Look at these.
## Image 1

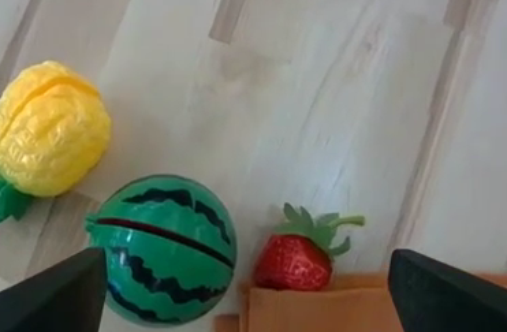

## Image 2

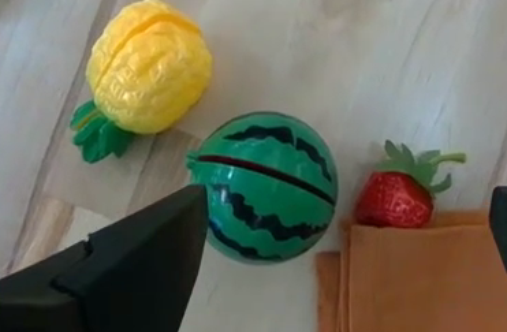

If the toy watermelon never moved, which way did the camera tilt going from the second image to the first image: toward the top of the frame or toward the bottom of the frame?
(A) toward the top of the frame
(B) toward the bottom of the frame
A
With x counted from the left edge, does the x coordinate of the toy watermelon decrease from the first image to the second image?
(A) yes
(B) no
B
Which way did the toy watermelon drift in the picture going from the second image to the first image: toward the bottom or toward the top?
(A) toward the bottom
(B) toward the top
A
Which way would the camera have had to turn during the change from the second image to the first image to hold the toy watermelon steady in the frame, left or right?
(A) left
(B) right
A
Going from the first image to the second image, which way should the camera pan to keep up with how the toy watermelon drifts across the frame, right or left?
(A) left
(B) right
B
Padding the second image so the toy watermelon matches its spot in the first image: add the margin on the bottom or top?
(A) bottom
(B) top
B
